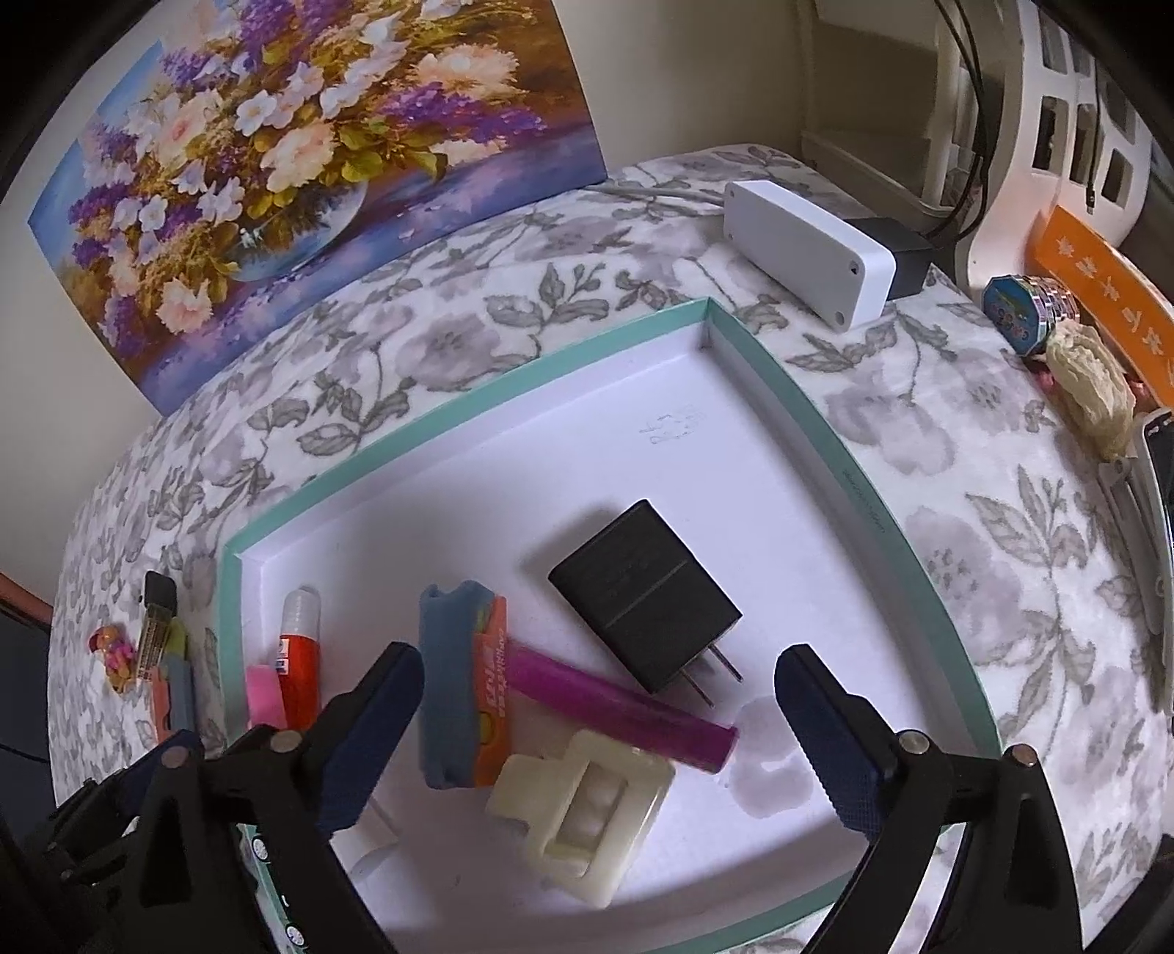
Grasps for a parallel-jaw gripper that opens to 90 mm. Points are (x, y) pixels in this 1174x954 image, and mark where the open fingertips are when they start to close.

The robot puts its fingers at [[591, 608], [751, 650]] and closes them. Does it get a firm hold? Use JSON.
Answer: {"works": false, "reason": "finger_hits_object"}

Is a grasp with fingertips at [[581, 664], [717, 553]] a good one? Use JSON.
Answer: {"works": true}

